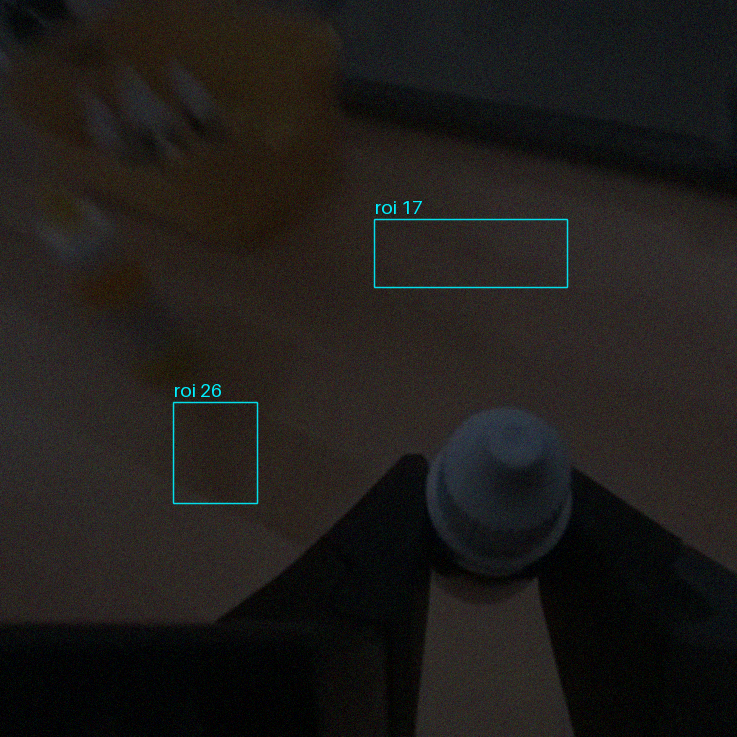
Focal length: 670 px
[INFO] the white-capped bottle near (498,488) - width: 18 millimetres
